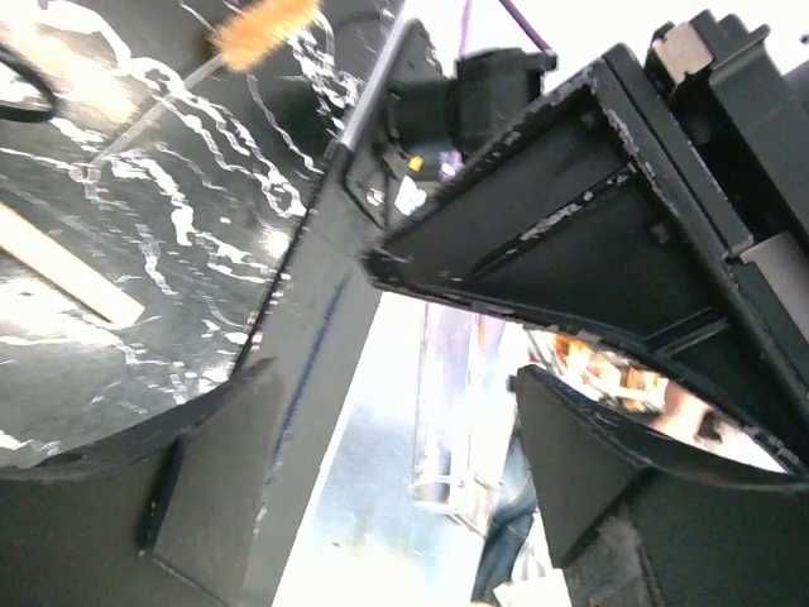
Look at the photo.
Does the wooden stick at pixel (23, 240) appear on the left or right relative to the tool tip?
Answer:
left
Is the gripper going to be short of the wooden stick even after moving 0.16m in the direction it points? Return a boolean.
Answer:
False
